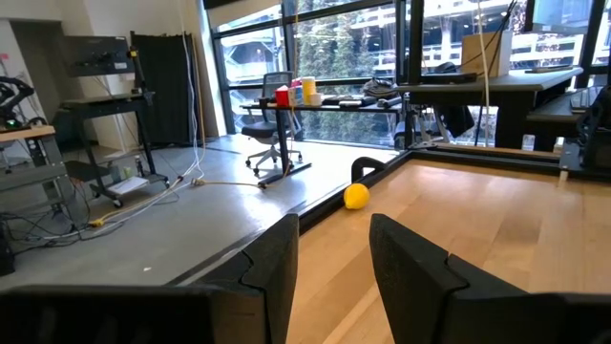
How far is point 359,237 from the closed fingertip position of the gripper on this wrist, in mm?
347

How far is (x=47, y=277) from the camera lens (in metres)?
1.630

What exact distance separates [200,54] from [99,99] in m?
1.743

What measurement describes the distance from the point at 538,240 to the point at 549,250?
0.023m

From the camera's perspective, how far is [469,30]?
2.834 metres

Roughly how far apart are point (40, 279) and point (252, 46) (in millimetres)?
3258

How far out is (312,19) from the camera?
3.472m

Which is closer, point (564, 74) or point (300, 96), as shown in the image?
point (564, 74)

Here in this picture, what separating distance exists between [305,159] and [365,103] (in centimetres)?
140.1

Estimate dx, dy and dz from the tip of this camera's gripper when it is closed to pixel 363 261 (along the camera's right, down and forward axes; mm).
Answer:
(59, 89, 280)

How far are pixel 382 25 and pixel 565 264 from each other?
129.02 inches

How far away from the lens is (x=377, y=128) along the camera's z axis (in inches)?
134.23

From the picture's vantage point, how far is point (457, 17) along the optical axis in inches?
112.16

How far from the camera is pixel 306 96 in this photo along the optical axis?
7.140 ft

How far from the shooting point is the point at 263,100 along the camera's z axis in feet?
8.232

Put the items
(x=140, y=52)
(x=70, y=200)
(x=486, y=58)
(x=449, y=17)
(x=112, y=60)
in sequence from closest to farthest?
(x=486, y=58)
(x=70, y=200)
(x=112, y=60)
(x=449, y=17)
(x=140, y=52)

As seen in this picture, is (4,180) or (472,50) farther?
(4,180)

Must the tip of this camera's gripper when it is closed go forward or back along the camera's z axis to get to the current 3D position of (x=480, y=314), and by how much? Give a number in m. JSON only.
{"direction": "back", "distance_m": 0.060}

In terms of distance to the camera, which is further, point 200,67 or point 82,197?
point 200,67

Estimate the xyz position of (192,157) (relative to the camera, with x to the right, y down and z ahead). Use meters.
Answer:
(-1.363, -0.213, 3.628)

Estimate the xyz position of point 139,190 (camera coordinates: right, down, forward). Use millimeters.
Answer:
(-1513, 137, 2760)

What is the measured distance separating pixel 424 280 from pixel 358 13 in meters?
3.632

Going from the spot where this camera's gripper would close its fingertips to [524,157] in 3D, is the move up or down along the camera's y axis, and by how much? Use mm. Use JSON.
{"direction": "up", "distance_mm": 59}

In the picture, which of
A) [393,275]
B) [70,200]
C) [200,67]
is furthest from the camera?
[200,67]

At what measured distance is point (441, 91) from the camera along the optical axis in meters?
0.980

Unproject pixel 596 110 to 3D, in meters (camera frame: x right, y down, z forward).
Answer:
(0.534, -0.120, 0.568)

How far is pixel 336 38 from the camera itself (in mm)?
3406
